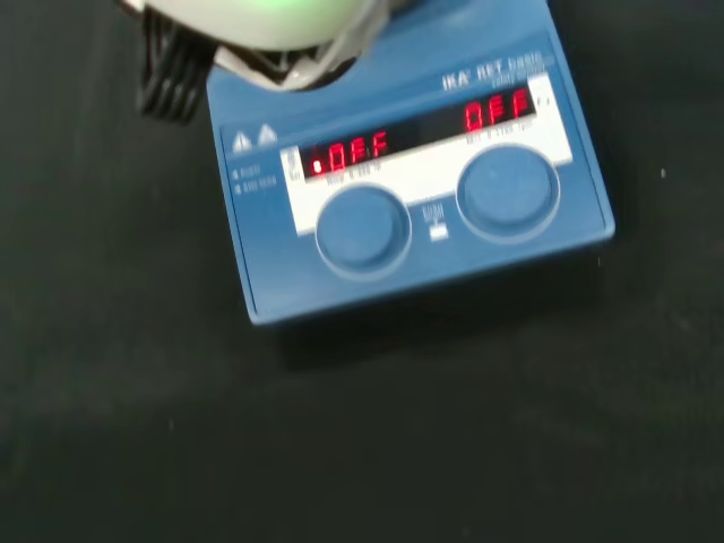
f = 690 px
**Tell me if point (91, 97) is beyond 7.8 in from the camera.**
Yes

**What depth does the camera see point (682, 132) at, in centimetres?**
32.2 cm

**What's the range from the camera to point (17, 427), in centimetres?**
33.0 cm

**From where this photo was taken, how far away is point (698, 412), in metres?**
0.264 m

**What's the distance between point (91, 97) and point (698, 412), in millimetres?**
376 mm

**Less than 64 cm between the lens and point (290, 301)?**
Yes

